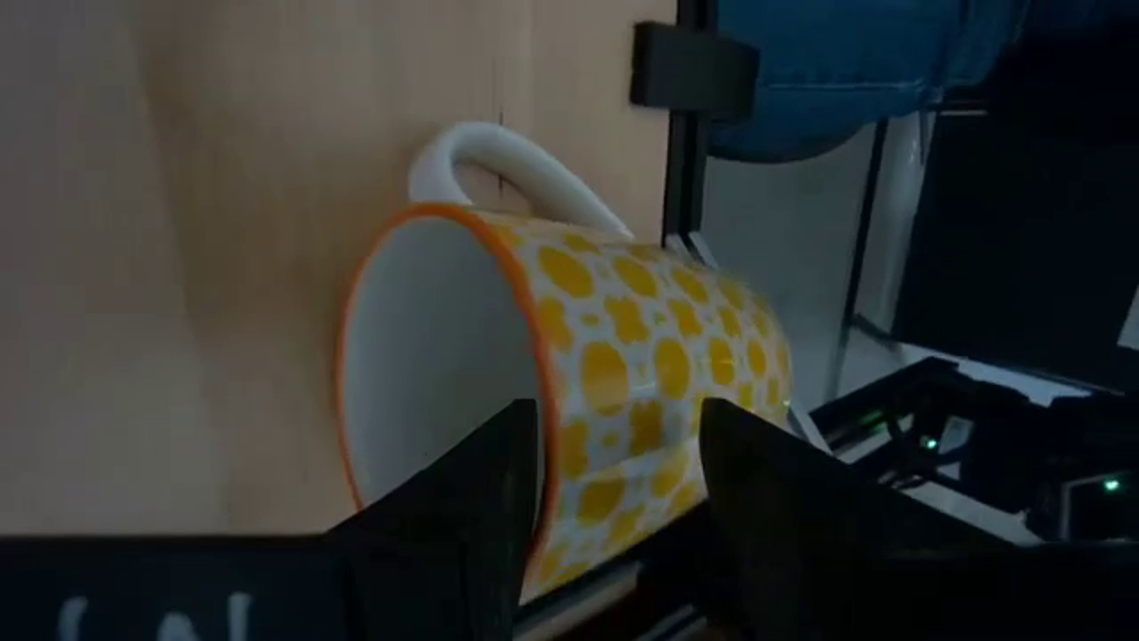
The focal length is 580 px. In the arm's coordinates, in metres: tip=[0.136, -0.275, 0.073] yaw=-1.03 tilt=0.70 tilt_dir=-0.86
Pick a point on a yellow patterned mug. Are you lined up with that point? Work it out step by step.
Yellow patterned mug: pixel (547, 337)
Going straight down, the gripper lands at: (626, 426)
Error right in the picture ≈ -0.017 m
Error up in the picture ≈ 0.021 m
Picture right, in the arm's axes = (cos(yaw), sin(yaw)) = (cos(-1.03), sin(-1.03)) = (0.515, -0.857)
Picture up, in the arm's axes = (-sin(yaw), cos(yaw)) = (0.857, 0.515)
Move = error right × picture right + error up × picture up = -0.017 × (0.515, -0.857) + 0.021 × (0.857, 0.515) = (0.009, 0.025) m
New position = tip + move = (0.136, -0.275) + (0.009, 0.025) = (0.145, -0.250) m
Distance to move = √(0.009² + 0.025²) = 0.027 m
Lined up (within 0.02 m)? 0.027 ≥ 0.02, so no
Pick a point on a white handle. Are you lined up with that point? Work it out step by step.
White handle: pixel (481, 143)
Going straight down, the gripper lands at: (626, 426)
Error right in the picture ≈ 0.014 m, ignoring height (the point only appears left of the landing spot because of the viewpoint)
Error up in the picture ≈ 0.057 m
Picture right, in the arm's axes = (cos(yaw), sin(yaw)) = (cos(-1.03), sin(-1.03)) = (0.515, -0.857)
Picture up, in the arm's axes = (-sin(yaw), cos(yaw)) = (0.857, 0.515)
Move = error right × picture right + error up × picture up = 0.014 × (0.515, -0.857) + 0.057 × (0.857, 0.515) = (0.056, 0.017) m
New position = tip + move = (0.136, -0.275) + (0.056, 0.017) = (0.192, -0.258) m
Distance to move = √(0.056² + 0.017²) = 0.059 m
Lined up (within 0.02 m)? 0.059 ≥ 0.02, so no
